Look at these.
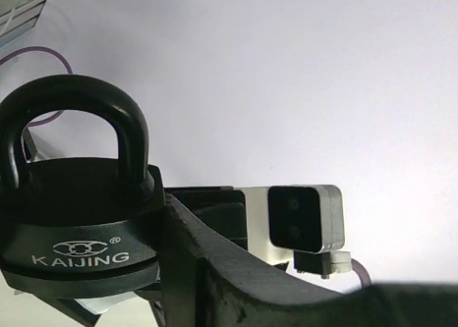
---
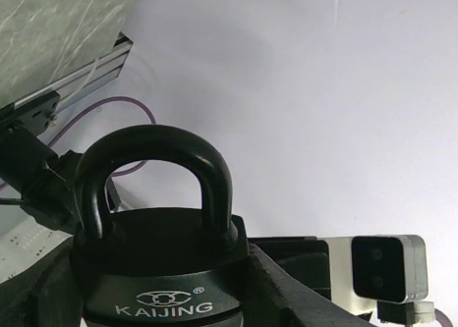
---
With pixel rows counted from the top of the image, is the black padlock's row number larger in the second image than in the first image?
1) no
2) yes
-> 2
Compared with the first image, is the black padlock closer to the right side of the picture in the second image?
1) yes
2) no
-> 1
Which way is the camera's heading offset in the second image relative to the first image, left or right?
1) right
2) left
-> 2
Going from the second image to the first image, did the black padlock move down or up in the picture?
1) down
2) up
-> 2
